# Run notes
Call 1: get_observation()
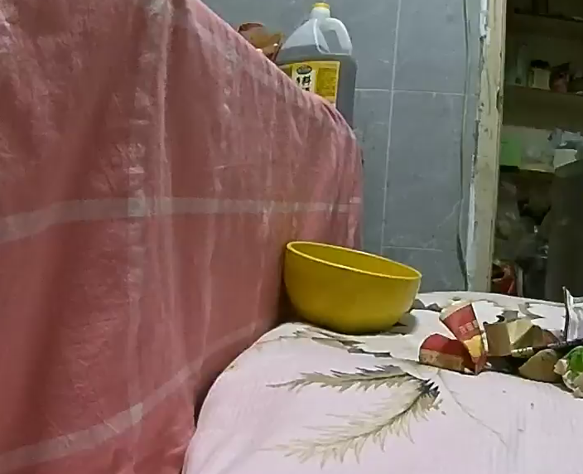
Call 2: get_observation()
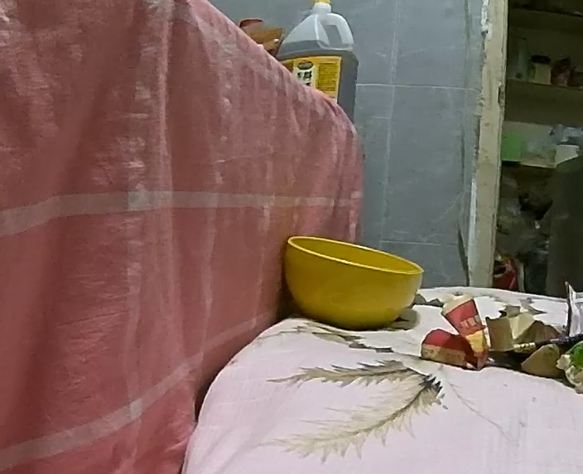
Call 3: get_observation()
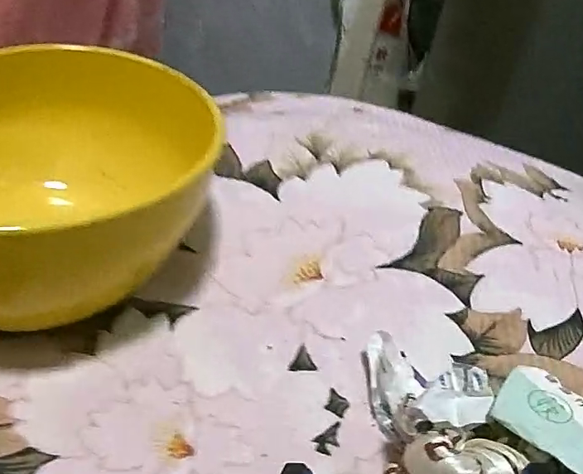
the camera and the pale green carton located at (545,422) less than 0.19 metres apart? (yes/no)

yes

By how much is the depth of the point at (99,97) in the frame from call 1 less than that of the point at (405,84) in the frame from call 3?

1.270 metres

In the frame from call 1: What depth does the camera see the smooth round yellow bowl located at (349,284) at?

0.439 metres

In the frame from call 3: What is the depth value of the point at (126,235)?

0.139 metres

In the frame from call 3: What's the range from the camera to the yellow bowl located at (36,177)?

0.214 metres

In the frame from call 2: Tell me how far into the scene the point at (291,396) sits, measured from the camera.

0.276 metres

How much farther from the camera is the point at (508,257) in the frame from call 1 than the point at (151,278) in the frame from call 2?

1.501 metres

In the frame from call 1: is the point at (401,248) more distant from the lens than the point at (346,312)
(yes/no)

yes

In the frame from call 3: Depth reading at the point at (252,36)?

0.554 metres

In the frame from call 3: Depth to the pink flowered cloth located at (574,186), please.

0.264 metres

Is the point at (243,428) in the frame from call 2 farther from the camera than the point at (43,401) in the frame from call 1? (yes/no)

yes

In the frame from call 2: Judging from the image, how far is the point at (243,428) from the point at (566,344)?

0.212 metres

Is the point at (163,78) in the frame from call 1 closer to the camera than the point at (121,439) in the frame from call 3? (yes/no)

no

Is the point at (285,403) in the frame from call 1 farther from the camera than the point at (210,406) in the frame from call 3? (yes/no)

yes

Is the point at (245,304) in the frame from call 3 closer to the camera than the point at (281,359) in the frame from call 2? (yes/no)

yes

